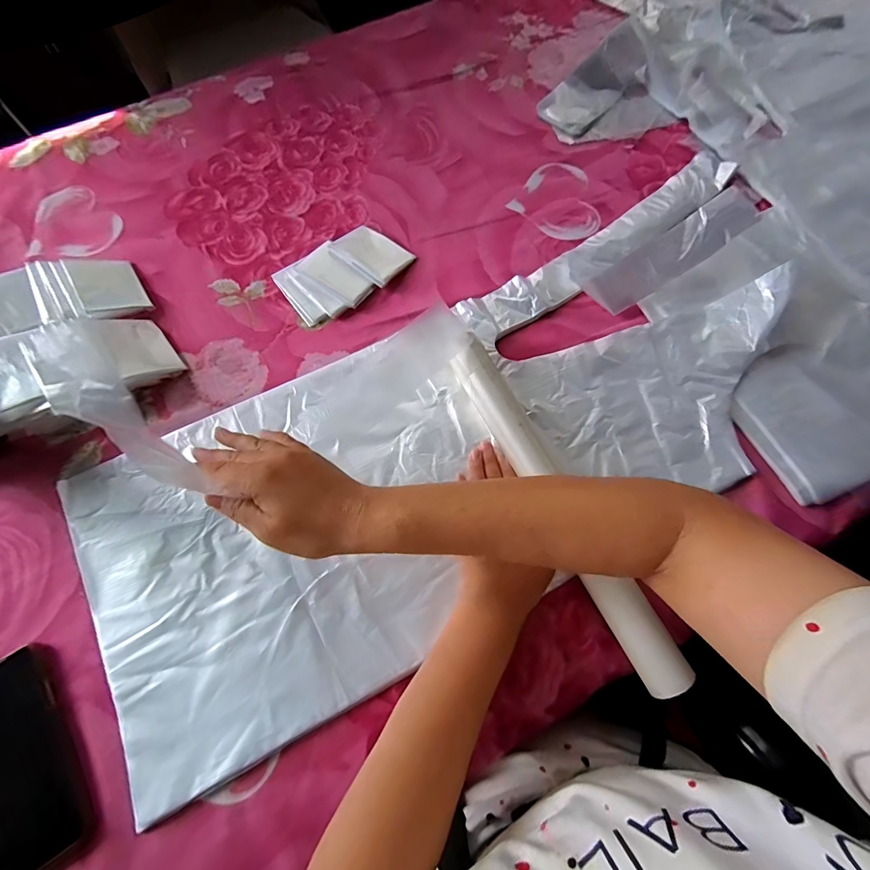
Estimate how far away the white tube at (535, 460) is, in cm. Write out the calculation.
Endpoints: (457, 351), (680, 696)
Actual span ≈ 37.8 cm
Span in the image = √((680 - 457)² + (696 - 351)²) = 411 px
Focal length ≈ 400 px
Depth = focal length · actual span / span in the image = 400 · 37.8 / 411 = 36.8 cm
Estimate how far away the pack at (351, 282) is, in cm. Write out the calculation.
Endpoints: (292, 306), (396, 242)
Actual span ≈ 14.8 cm
Span in the image = √((396 - 292)² + (306 - 242)²) = 122 px
Depth = focal length · actual span / span in the image = 400 · 14.8 / 122 = 48.5 cm
